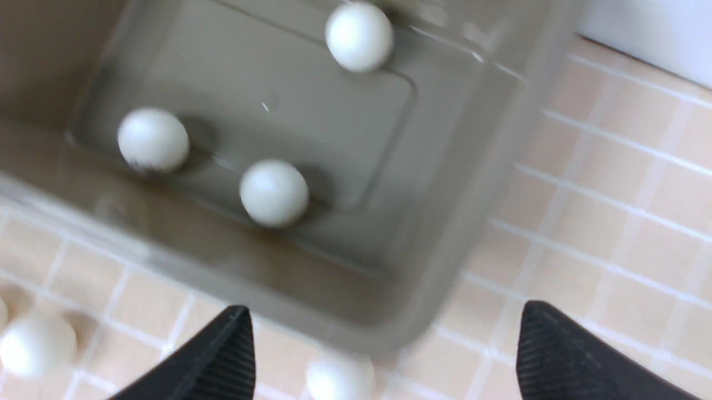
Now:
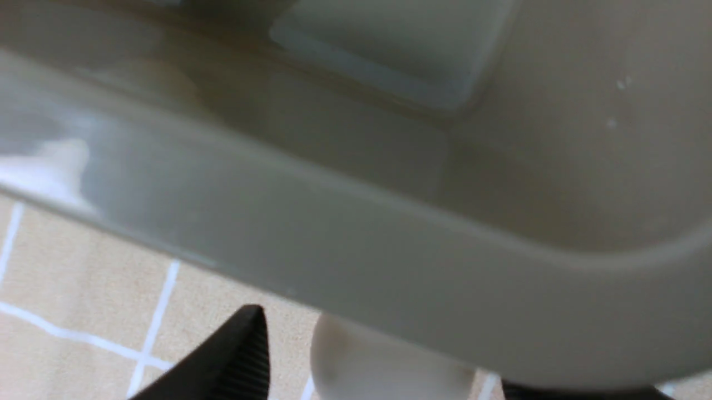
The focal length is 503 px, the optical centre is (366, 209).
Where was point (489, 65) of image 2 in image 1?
[398, 254]
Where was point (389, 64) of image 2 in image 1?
[356, 251]
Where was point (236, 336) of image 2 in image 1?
on the gripper
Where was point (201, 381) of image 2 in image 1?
on the gripper
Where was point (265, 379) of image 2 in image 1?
on the gripper
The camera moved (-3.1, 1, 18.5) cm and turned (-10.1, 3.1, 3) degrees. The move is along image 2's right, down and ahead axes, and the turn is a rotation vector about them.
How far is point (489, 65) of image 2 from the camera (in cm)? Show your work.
In image 1: (398, 254)
Lens distortion: small
Without the rotation = (398, 254) rotated by (10.1, -3.1, -3) degrees = (371, 164)
Disparity in x = 371 − 489 = -118 px
Pixels from centre = 371 − 366 = 5 px
Depth = (focal length × move right − pixels from centre × move ahead) / disparity = (503 × (-3.1) − 5 × 18.5) / (-118) = (-1559.3 − 92.5) / (-118) = -1651.8 / (-118) = 14.0 cm
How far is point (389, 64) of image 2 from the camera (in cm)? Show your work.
In image 1: (356, 251)
Lens distortion: small
Without the rotation = (356, 251) rotated by (10.1, -3.1, -3) degrees = (329, 163)
Disparity in y = 163 − 64 = 99 px
Pixels from centre = 163 − 209 = -46 px
Depth = (focal length × move down − pixels from centre × move ahead) / disparity = (503 × 1 − (-46) × 18.5) / 99 = (503 − (-851)) / 99 = 1354 / 99 = 13.7 cm
